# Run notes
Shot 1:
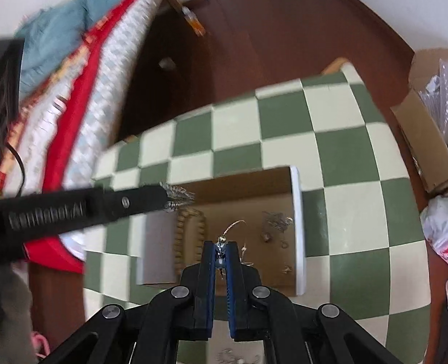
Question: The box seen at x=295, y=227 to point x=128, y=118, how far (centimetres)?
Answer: 129.0 cm.

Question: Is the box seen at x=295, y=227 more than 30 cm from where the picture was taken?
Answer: No.

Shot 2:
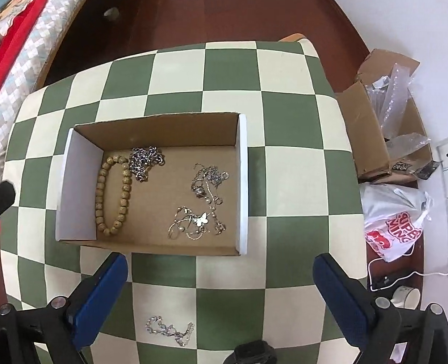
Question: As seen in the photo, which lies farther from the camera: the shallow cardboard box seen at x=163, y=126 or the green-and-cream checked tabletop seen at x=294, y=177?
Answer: The green-and-cream checked tabletop.

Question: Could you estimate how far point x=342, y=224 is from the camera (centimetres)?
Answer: 23.2 cm.

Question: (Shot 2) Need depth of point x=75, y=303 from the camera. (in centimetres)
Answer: 6.0 cm.

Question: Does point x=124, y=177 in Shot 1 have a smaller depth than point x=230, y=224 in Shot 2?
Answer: No.

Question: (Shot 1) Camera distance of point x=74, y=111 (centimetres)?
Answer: 54.4 cm.

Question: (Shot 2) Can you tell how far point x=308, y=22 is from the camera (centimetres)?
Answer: 86.9 cm.

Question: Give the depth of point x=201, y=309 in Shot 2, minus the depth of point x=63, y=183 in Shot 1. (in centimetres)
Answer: -23.7 cm.

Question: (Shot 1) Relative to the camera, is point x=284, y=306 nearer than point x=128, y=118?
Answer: Yes.

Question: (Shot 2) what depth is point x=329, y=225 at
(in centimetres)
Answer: 23.2 cm.

